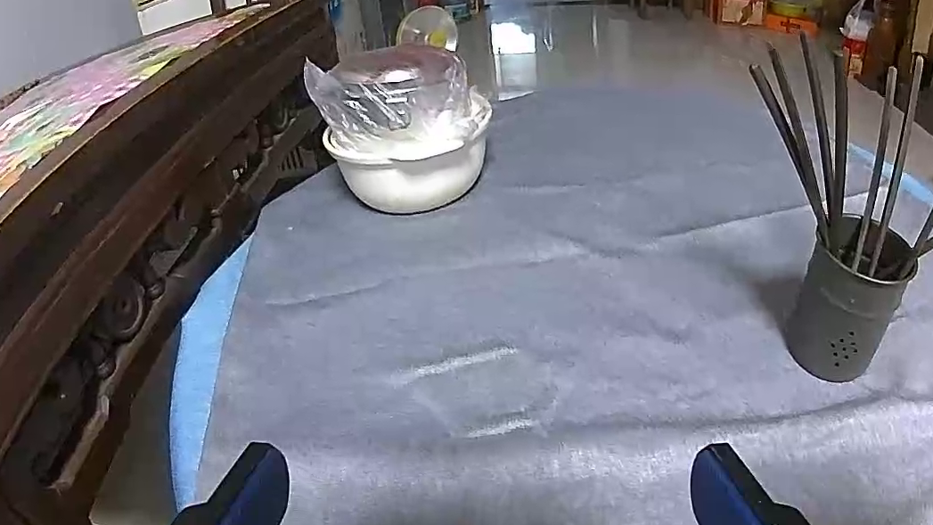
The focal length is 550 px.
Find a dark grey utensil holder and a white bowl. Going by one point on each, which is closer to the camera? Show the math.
Dark grey utensil holder: pixel (840, 317), depth ≈ 30.5 cm
White bowl: pixel (389, 184), depth ≈ 51.8 cm
Comparison: 30.5 < 51.8
Closer: dark grey utensil holder
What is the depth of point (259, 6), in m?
0.731
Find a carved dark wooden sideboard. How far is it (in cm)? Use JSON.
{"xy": [162, 168], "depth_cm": 44.0}
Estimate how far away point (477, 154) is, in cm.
54.2
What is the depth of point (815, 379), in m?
0.342
